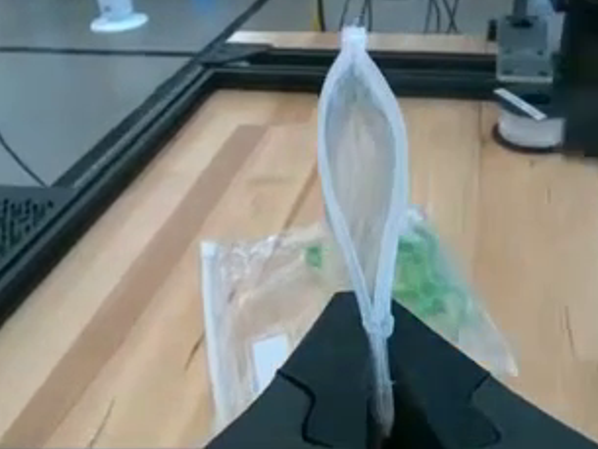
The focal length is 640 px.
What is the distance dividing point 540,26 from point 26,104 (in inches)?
90.34

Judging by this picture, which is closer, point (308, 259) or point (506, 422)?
point (506, 422)

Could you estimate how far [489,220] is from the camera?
1.432 feet

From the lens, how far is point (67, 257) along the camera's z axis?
1.433ft

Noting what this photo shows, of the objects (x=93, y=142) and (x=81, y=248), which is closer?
(x=81, y=248)

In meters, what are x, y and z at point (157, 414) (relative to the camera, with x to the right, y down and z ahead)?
(-0.071, 0.095, 0.320)

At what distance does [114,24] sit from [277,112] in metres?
2.968

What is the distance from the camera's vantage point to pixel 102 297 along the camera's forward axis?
400mm

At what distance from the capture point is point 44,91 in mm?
2623

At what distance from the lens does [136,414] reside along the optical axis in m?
0.321

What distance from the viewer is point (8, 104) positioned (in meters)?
2.531

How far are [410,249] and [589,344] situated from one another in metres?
0.121

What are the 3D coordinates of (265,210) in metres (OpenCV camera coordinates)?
(-0.024, -0.010, 0.467)

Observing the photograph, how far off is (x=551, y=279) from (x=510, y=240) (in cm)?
4.5

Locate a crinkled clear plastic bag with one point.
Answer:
(261, 300)

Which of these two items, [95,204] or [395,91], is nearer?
[95,204]

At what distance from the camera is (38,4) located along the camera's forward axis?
3732 millimetres

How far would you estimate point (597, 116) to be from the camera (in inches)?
10.04
